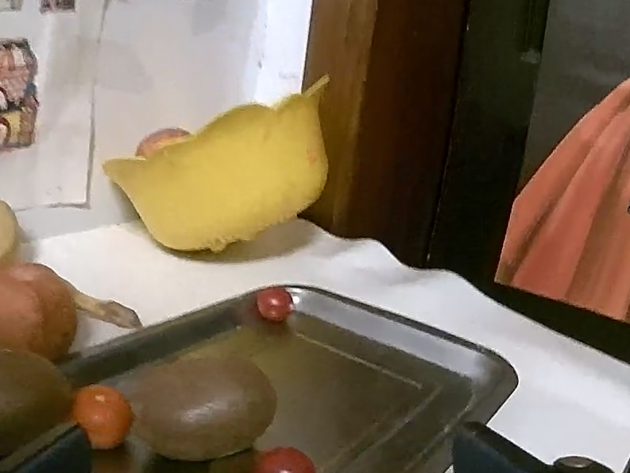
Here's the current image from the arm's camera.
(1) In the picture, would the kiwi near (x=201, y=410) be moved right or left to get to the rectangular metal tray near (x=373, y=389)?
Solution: Right.
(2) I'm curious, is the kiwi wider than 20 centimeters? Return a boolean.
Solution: False
